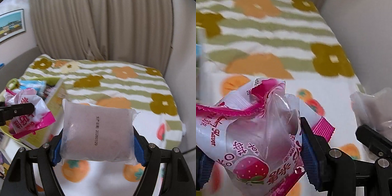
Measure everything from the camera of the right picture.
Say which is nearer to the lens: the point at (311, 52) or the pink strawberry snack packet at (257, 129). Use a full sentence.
Comparing how far the point at (311, 52) and the pink strawberry snack packet at (257, 129) are from the camera, the nearer is the pink strawberry snack packet at (257, 129).

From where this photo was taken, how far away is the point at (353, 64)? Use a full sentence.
From where the picture was taken, the point at (353, 64) is about 109.6 cm away.

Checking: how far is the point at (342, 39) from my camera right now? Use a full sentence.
The picture puts the point at (342, 39) at a depth of 116.7 cm.

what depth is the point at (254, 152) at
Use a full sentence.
The range from the camera to the point at (254, 152) is 7.9 cm.

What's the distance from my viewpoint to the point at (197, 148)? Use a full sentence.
The point at (197, 148) lies at roughly 7.4 cm from the camera.

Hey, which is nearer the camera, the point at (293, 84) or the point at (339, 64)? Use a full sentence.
Checking the point at (293, 84) against the point at (339, 64), the one with less depth is the point at (293, 84).

